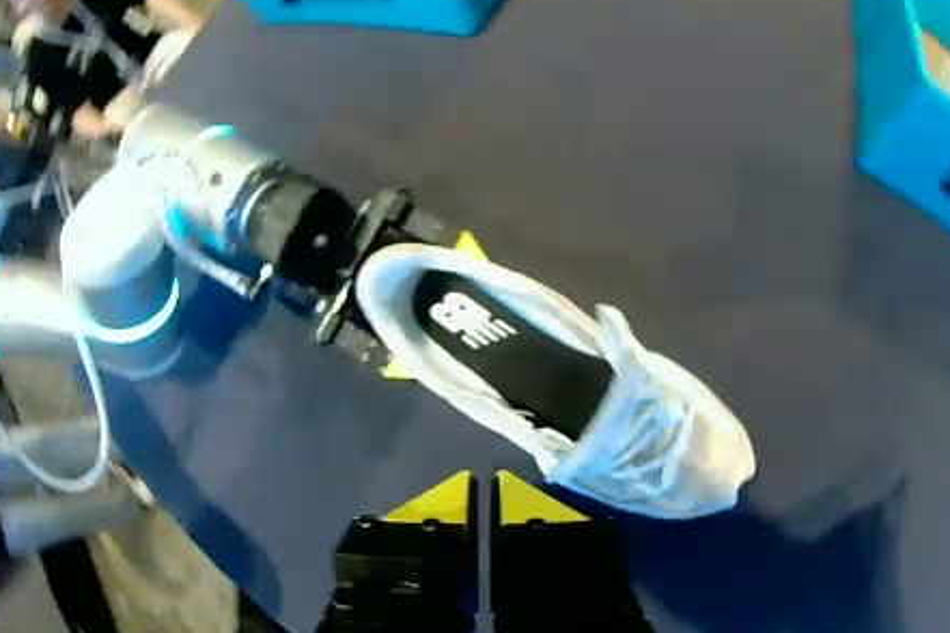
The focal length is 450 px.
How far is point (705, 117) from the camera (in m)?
0.348
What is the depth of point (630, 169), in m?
0.356
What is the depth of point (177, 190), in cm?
30.4
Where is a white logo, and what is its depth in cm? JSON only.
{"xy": [459, 315], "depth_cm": 32.4}
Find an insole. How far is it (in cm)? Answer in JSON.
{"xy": [546, 380], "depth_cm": 30.5}
